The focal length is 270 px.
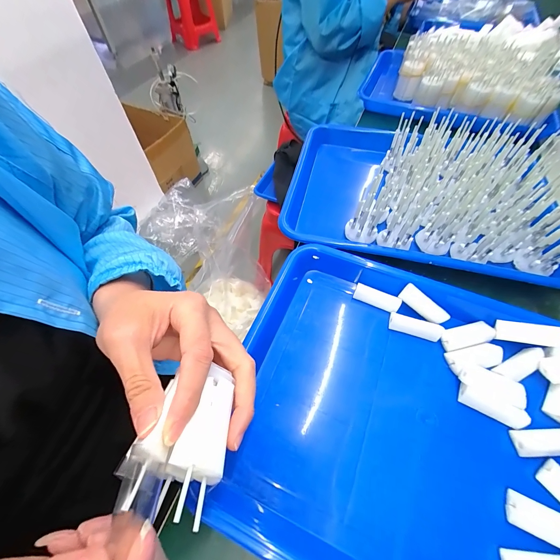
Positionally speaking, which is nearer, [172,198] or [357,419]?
[357,419]

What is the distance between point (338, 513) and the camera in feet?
0.64

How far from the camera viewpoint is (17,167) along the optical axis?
0.19 metres

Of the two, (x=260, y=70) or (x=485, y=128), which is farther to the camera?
(x=260, y=70)

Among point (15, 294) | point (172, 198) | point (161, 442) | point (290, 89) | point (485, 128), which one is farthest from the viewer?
point (172, 198)

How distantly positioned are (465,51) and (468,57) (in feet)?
0.05

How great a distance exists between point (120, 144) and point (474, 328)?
4.101ft

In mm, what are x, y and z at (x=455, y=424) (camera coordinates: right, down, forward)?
(145, 120, 222)

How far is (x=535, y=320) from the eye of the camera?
0.24 meters

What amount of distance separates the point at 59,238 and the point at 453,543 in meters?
0.36

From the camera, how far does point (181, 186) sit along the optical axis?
3.854ft

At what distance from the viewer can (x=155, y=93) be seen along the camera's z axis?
55.52 inches

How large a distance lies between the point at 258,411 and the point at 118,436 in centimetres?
13.4

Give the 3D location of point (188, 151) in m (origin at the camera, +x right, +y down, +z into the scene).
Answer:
(-0.469, -0.661, 1.375)

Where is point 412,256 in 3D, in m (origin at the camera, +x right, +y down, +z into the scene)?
(0.145, -0.026, 0.293)

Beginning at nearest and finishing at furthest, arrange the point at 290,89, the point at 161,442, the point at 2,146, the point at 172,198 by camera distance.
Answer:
the point at 161,442
the point at 2,146
the point at 290,89
the point at 172,198

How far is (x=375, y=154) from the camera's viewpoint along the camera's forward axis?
43.1 centimetres

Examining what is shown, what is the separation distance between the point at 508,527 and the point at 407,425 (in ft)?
0.27

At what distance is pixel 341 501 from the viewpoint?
7.81 inches

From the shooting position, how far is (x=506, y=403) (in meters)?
0.22

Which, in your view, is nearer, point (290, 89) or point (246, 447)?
point (246, 447)

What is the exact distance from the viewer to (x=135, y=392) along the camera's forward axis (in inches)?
5.59

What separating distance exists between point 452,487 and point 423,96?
1.879ft
